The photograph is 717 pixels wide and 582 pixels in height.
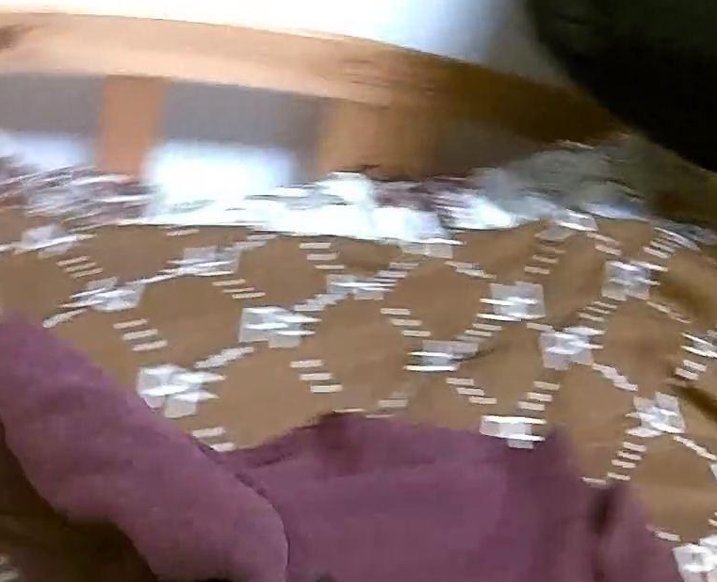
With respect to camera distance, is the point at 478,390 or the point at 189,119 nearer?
the point at 478,390

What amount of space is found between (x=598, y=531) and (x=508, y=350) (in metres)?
0.139

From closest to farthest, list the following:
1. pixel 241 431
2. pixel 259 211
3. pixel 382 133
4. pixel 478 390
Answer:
pixel 241 431, pixel 478 390, pixel 259 211, pixel 382 133

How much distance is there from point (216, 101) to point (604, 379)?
0.373m

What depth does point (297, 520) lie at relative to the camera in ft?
0.997

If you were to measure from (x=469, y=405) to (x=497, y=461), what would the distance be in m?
0.047

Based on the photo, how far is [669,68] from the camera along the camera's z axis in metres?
0.384

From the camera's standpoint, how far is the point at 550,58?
0.446m

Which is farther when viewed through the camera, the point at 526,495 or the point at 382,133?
the point at 382,133

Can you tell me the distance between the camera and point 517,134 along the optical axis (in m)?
0.649

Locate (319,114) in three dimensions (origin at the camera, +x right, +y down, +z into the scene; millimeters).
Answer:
(-30, -154, 594)

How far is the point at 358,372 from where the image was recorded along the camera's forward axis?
38.9cm

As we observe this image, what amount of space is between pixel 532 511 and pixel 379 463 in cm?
8.3

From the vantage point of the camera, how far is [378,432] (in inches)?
14.14

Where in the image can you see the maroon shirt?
[158,480]

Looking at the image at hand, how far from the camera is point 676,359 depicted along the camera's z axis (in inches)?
16.36

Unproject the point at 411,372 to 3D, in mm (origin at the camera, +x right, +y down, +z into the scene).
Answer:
(30, 46, 398)

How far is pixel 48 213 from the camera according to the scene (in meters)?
0.440
